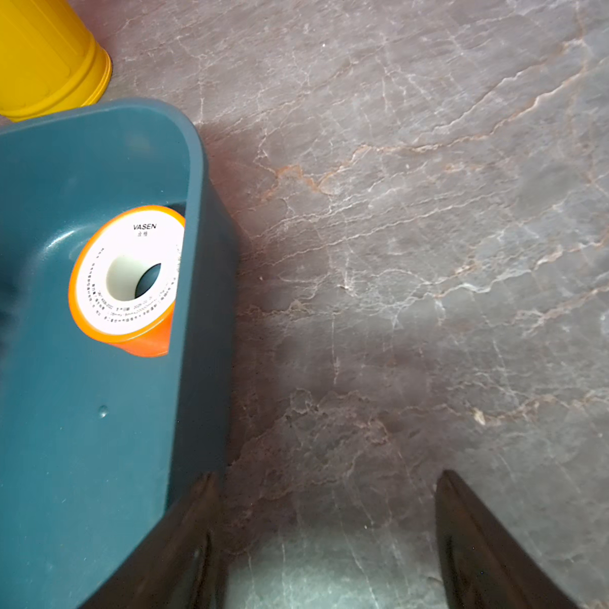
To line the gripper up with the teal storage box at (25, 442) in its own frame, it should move 15.3 cm to the left and 5.3 cm down.
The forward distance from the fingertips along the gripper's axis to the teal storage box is 6.2 cm.
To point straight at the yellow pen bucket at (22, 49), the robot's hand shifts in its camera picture up.
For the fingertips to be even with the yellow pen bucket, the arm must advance 20.4 cm.
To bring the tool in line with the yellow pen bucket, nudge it left.
